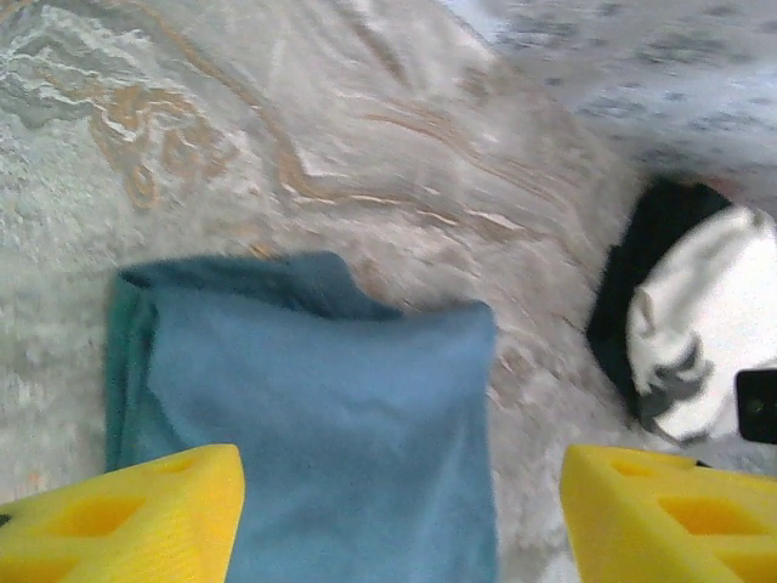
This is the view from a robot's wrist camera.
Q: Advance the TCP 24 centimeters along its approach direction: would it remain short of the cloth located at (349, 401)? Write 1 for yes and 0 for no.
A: 0
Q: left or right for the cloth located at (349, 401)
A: left
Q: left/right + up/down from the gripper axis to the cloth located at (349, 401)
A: left by 2.4 centimeters, then down by 7.0 centimeters
